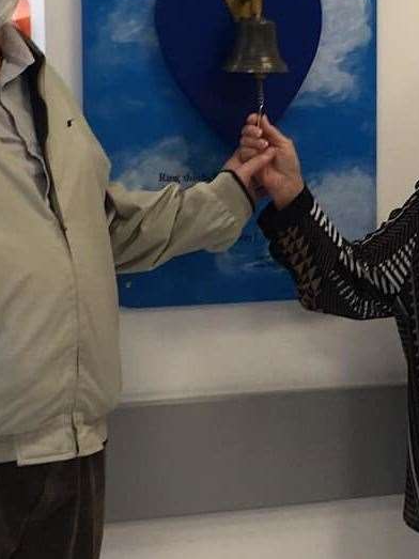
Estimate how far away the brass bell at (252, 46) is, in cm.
215.2
